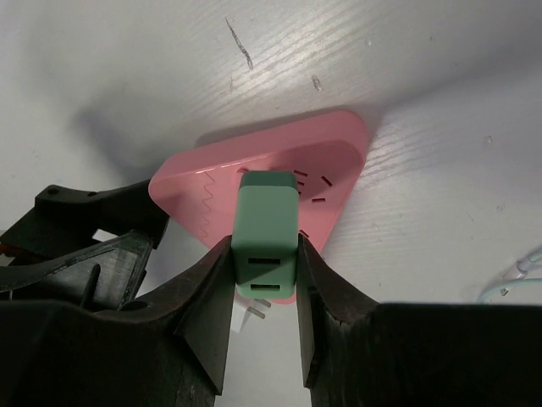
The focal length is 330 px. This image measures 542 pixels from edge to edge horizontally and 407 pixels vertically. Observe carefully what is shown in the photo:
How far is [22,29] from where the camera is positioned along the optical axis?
9.60 inches

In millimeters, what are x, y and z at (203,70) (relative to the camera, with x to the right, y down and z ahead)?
(-45, -79, 201)

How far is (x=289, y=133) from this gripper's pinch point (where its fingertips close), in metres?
0.058

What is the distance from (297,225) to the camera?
133 millimetres

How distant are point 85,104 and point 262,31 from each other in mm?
171

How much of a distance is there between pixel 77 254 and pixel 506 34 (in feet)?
0.768

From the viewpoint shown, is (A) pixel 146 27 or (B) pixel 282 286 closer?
(B) pixel 282 286

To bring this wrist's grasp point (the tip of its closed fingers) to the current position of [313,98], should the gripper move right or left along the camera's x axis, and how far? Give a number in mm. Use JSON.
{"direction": "right", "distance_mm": 25}

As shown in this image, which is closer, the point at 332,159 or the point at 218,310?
the point at 218,310

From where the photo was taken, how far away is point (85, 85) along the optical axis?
250 mm

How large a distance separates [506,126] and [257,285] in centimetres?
13.5

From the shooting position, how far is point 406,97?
0.163 metres

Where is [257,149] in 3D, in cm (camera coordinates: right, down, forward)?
(-1.1, -2.7, 17.2)

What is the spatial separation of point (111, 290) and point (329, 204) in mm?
138

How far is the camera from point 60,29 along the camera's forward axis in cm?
22.8

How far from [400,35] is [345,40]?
0.025 m

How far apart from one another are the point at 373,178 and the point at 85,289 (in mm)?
181

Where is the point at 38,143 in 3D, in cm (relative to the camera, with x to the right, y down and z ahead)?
(-23.6, -5.7, 32.4)

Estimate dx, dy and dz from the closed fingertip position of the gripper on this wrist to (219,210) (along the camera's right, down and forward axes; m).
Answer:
(-0.029, -0.013, 0.051)

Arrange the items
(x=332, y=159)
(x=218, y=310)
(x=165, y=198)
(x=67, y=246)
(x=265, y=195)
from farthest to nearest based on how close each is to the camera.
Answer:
(x=67, y=246) > (x=165, y=198) > (x=332, y=159) > (x=265, y=195) > (x=218, y=310)

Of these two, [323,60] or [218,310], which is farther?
[323,60]

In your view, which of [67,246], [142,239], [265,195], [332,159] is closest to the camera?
[265,195]

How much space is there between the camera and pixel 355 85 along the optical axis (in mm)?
170

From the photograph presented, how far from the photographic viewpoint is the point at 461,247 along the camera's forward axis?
0.197 metres

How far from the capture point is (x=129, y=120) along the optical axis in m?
0.252

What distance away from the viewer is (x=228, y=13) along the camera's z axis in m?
0.175

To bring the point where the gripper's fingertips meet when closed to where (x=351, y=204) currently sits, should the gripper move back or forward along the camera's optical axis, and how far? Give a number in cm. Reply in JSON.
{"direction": "forward", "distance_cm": 6.3}
